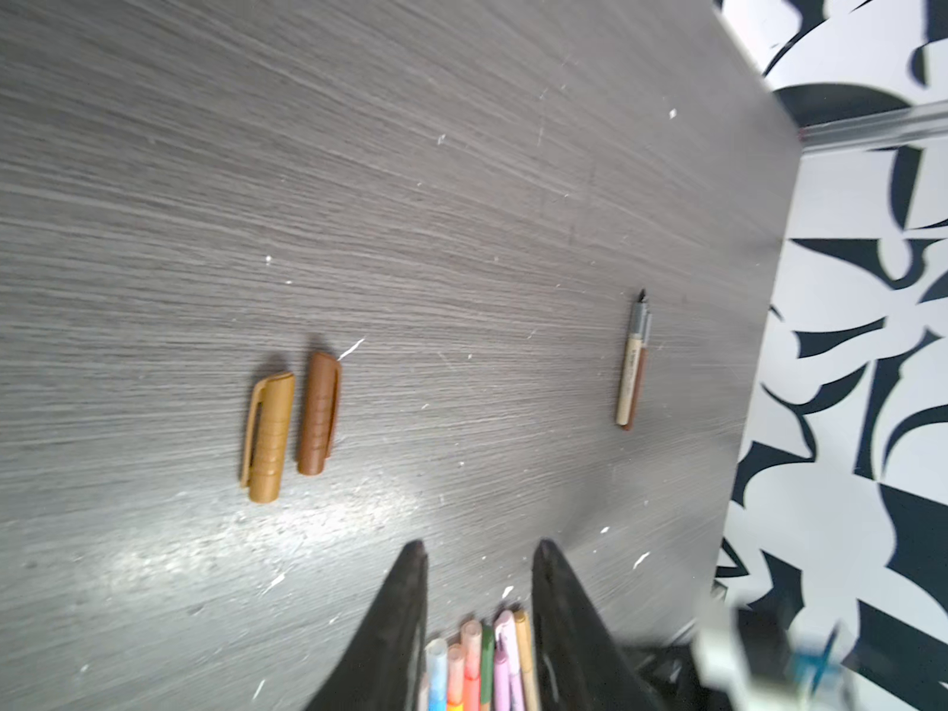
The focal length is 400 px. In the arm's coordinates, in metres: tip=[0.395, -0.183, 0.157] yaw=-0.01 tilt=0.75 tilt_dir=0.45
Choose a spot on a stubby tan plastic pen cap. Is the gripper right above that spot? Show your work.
Stubby tan plastic pen cap: at (263, 450)
Where the gripper would land: (302, 418)
Error right in the picture ≈ -0.018 m
Error up in the picture ≈ -0.010 m
Picture right, in the arm's axes = (cos(yaw), sin(yaw)) = (cos(-0.01), sin(-0.01)) = (1.000, -0.010)
Picture up, in the arm's axes = (-sin(yaw), cos(yaw)) = (0.010, 1.000)
Move = error right × picture right + error up × picture up = -0.018 × (1.000, -0.010) + (-0.010) × (0.010, 1.000) = (-0.018, -0.010) m
Target = tip + move = (0.395, -0.183) + (-0.018, -0.010) = (0.377, -0.193) m
Distance to move = √((-0.018)² + (-0.010)²) = 0.021 m
Lined up (within 0.02 m)? 0.021 ≥ 0.02, so no
